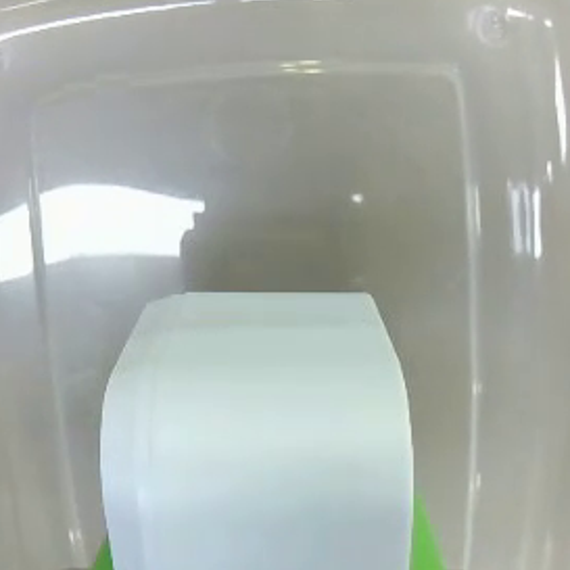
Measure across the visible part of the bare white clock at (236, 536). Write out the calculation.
Real size ≈ 4.3 cm
Opposite edges: (109, 536), (410, 536)
Apparent size = 410 − 109 = 301 px
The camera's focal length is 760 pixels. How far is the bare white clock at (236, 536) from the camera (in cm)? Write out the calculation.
Depth = focal length × real size / apparent size = 760 × 4.3 / 301 = 10.9 cm
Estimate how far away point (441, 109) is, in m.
0.185
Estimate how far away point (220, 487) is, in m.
0.101
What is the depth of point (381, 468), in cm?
10.0
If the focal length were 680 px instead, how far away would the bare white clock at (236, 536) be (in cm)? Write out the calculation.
Depth = focal length × real size / apparent size = 680 × 4.3 / 301 = 9.7 cm
